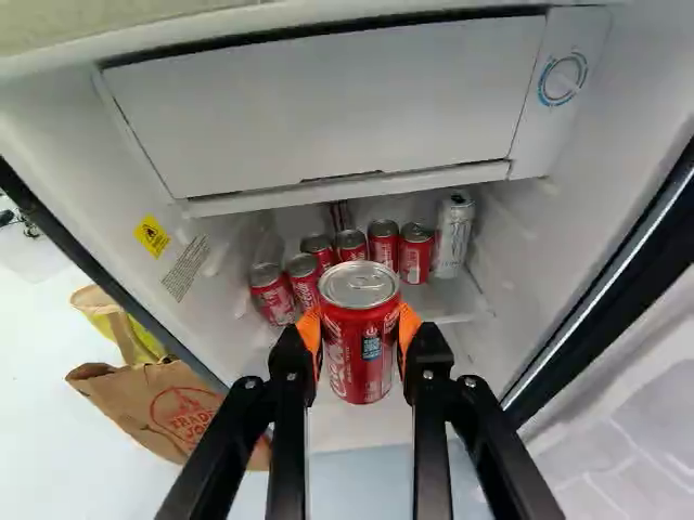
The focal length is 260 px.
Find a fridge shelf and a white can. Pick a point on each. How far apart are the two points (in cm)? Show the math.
Fridge shelf: pixel (445, 295), depth ≈ 47.7 cm
White can: pixel (453, 236), depth ≈ 42.2 cm
Difference across the image ≈ 10.0 cm
Depth difference = 47.7 − 42.2 = 5.5 cm
Straight-line distance = √(difference across the image² + depth difference²) = √(10.0² + 5.5²) = 11.4 cm
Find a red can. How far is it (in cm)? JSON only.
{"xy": [359, 363], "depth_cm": 17.9}
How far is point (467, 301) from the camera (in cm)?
45.7
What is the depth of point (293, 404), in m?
0.113
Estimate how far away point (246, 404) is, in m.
0.114
